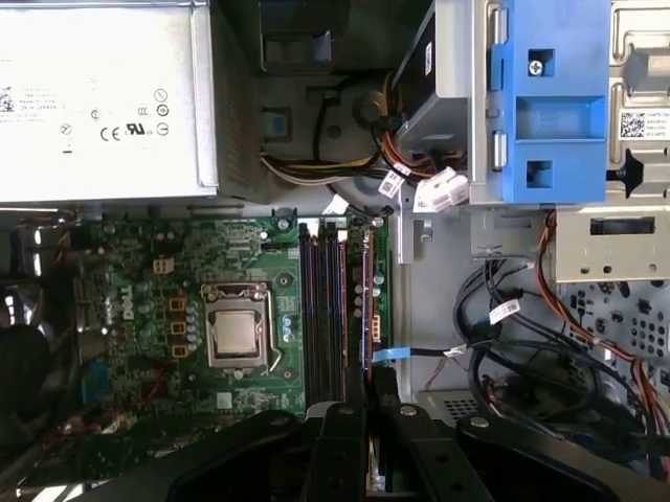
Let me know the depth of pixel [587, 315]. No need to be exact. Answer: Roughly 31 centimetres.
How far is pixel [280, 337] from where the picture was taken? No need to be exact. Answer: 32 centimetres.
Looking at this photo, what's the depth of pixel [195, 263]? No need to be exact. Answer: 32 centimetres or so.
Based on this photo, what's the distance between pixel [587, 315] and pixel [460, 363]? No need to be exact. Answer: 10 centimetres or so.
